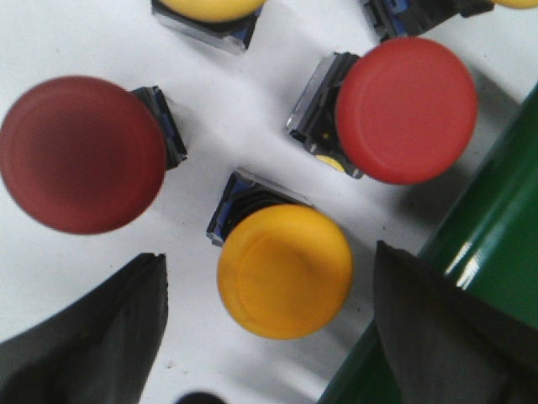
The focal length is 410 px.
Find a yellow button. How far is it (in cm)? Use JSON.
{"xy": [287, 261], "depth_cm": 11.3}
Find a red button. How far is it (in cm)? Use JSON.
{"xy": [408, 103], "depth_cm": 11.0}
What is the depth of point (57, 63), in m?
0.166
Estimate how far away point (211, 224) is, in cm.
17.0
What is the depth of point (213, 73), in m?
0.175
